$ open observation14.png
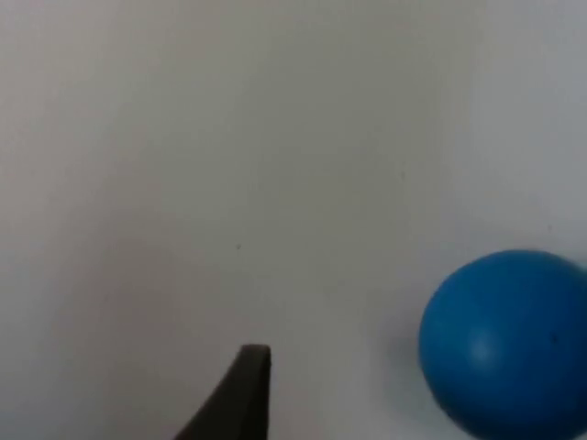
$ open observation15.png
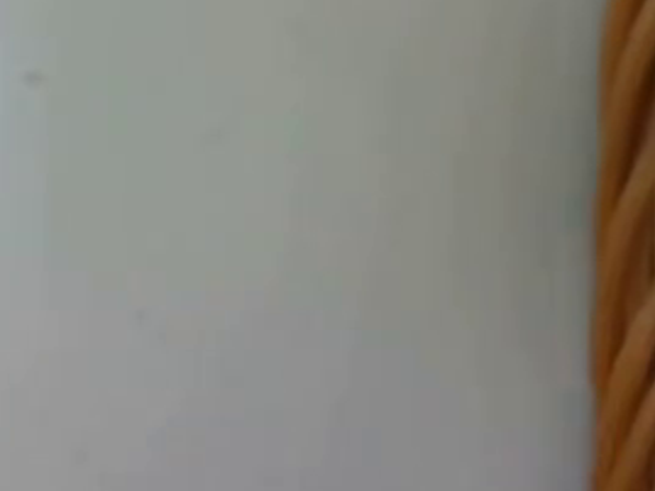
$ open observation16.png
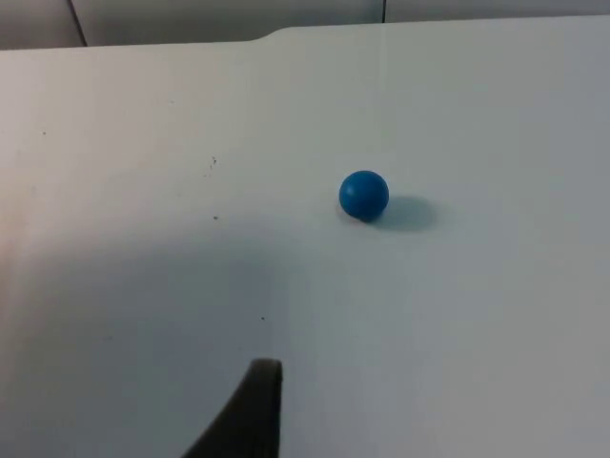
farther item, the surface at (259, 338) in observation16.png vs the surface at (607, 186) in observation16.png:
The surface at (607, 186) in observation16.png
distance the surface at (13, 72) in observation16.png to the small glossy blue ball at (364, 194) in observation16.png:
49.8 cm
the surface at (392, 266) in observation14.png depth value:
15.8 cm
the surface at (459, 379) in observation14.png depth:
12.0 cm
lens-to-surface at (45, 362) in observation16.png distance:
45.3 cm
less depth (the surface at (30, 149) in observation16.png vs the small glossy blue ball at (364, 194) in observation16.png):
The small glossy blue ball at (364, 194) in observation16.png
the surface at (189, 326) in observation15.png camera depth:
13.7 cm
